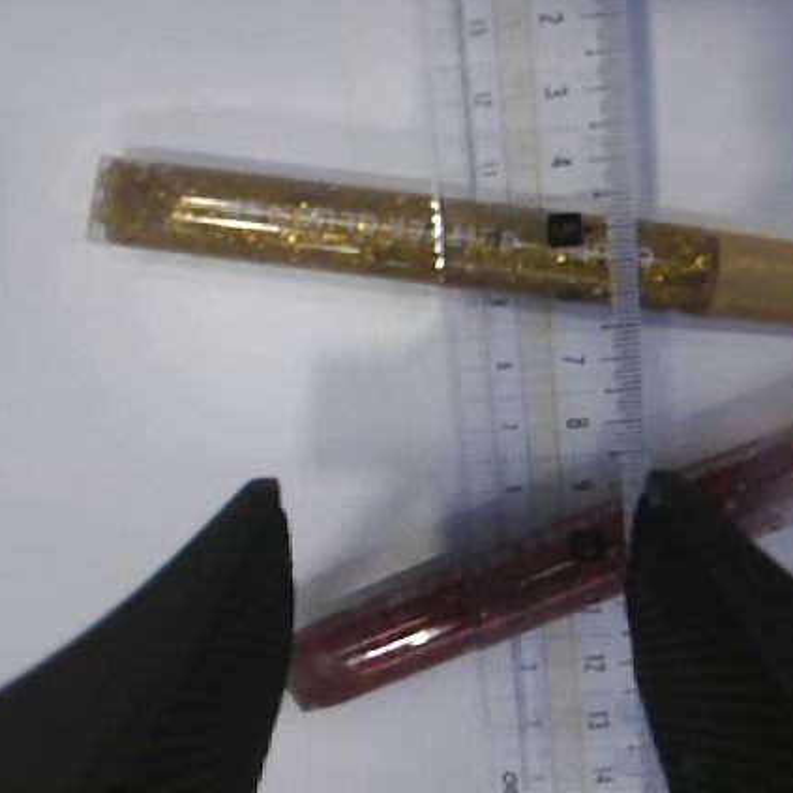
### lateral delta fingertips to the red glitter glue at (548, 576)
I'd say 1.5 cm to the right.

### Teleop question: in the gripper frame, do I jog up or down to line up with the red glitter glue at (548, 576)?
The gripper should go down.

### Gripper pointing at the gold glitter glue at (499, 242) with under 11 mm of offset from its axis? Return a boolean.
false

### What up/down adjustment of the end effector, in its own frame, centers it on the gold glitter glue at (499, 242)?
The gripper should go 2.3 cm up.

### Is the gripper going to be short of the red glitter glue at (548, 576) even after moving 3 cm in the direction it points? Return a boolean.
false

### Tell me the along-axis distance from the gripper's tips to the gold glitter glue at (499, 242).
3.4 cm from the fingertips.

